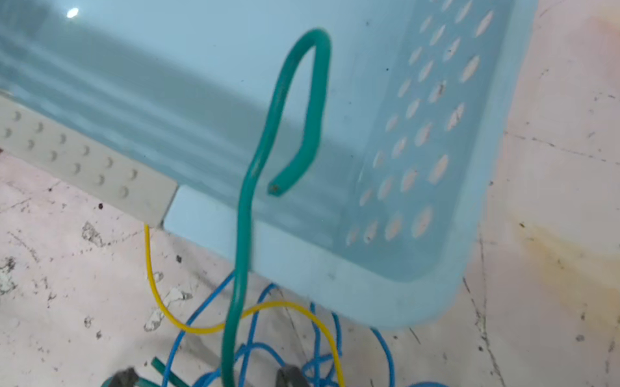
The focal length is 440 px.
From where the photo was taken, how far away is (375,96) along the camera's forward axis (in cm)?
20.2

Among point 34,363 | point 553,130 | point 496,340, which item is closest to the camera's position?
point 34,363

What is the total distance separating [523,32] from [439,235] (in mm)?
55

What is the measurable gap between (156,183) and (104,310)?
0.095 meters

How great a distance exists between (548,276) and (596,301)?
1.9cm

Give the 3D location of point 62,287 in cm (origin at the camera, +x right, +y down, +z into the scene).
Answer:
(-9.8, 3.6, 16.0)

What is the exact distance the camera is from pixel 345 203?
190mm

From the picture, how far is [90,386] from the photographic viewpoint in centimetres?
15.8

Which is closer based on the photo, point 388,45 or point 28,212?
point 28,212

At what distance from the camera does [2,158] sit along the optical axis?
0.162m

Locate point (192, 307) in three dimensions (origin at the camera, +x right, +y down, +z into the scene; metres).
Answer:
(-0.048, 0.042, 0.172)

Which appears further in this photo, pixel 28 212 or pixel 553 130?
pixel 553 130

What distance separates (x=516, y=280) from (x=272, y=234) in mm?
140

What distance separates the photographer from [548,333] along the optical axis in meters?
0.206

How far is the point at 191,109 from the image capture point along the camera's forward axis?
18.2 cm

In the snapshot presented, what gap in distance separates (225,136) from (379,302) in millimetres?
104

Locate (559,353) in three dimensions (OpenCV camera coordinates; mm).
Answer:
(91, 56, 205)

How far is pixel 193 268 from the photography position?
6.88 inches

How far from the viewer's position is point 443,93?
0.147m

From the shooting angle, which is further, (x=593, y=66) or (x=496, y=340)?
(x=593, y=66)

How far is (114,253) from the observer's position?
0.550ft

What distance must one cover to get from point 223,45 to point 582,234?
0.552 ft

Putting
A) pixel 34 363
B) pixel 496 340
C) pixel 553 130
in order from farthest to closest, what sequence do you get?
pixel 553 130, pixel 496 340, pixel 34 363
